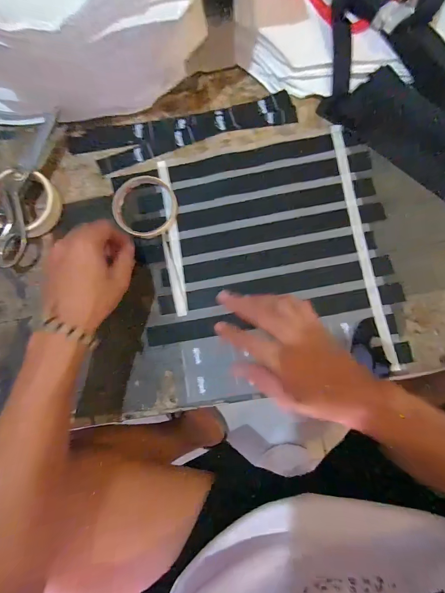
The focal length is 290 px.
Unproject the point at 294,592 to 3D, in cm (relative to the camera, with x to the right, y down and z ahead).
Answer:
(6.0, 24.6, 23.9)

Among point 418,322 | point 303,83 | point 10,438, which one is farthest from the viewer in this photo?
point 303,83

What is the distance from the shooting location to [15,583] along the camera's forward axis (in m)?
0.226

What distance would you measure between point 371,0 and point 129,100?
34.4 centimetres

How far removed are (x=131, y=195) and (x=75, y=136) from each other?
123 mm

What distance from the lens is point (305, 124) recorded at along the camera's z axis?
15.77 inches

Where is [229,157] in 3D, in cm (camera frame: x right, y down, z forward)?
(0.9, -19.3, 40.1)

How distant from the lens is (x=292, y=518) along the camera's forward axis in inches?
11.76

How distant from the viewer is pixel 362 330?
35.3cm

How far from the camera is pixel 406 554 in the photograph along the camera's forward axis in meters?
0.244

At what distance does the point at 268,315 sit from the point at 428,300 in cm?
21.6

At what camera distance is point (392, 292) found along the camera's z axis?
0.357 m

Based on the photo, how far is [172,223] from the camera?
39.4cm

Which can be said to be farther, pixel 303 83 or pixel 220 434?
pixel 220 434

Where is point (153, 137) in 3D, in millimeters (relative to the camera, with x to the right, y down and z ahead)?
(-99, -228, 412)

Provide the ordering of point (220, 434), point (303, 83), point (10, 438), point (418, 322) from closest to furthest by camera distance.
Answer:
1. point (10, 438)
2. point (418, 322)
3. point (303, 83)
4. point (220, 434)

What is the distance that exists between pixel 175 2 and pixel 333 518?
0.547 metres

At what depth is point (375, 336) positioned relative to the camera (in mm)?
355

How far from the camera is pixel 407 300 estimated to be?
14.03 inches

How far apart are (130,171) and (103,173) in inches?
1.56

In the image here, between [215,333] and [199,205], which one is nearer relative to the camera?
[215,333]

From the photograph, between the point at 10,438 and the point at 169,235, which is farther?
the point at 169,235

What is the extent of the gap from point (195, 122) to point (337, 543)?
522 mm
